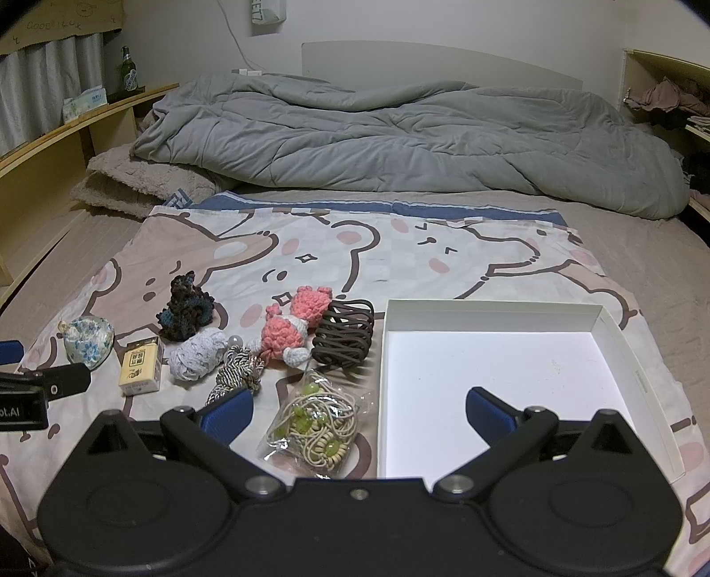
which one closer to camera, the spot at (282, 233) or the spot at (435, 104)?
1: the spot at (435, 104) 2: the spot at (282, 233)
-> 2: the spot at (282, 233)
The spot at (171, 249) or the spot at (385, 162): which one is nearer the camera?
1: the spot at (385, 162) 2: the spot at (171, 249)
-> 2: the spot at (171, 249)
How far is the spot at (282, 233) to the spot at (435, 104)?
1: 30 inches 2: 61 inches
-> 1: 30 inches
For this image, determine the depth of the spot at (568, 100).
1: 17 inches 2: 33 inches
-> 2: 33 inches
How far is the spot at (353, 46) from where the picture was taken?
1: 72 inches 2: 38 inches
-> 2: 38 inches
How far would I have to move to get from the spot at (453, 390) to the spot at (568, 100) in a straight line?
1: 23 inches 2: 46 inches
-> 2: 46 inches
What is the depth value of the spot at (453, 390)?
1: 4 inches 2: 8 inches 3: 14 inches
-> 3: 14 inches
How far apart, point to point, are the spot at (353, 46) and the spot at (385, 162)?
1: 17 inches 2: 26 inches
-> 2: 26 inches
